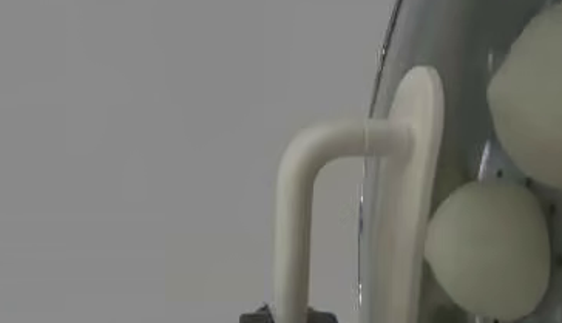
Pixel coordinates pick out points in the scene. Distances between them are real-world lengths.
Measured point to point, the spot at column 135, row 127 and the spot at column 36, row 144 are 96 mm apart.
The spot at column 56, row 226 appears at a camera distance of 488 mm.
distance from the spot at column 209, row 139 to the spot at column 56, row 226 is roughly 174 mm
